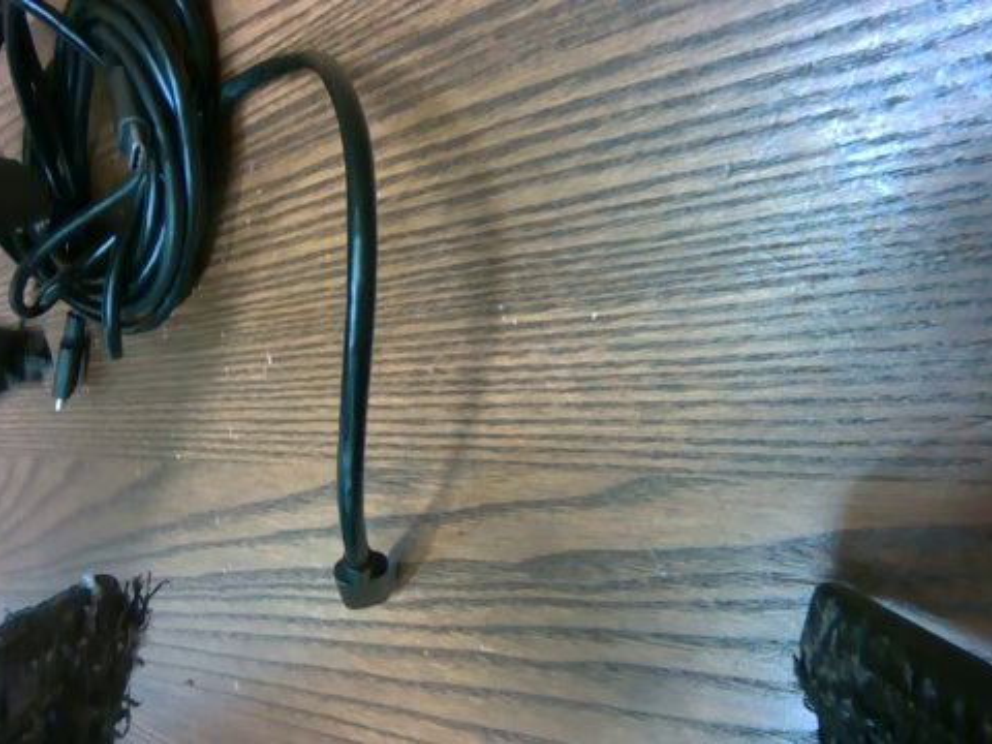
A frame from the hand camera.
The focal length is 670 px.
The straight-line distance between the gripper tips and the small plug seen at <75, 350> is 0.222 metres.
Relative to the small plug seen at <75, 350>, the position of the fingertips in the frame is lower.
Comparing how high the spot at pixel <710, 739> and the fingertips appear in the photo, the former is lower.
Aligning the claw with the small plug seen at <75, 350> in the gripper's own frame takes 0.153 metres to the left and 0.027 metres down.
